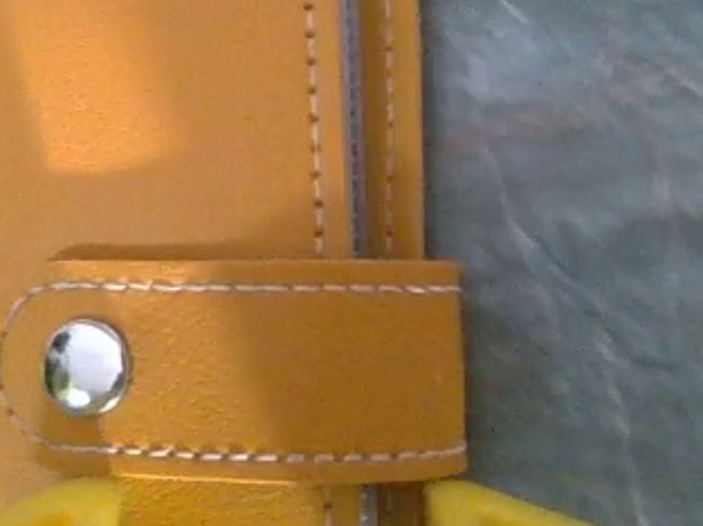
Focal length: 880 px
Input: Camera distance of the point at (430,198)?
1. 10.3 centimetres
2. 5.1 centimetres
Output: 1.
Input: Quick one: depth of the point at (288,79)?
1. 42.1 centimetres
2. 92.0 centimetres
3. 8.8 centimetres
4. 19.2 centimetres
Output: 3.
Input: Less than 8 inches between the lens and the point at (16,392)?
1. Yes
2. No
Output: 1.
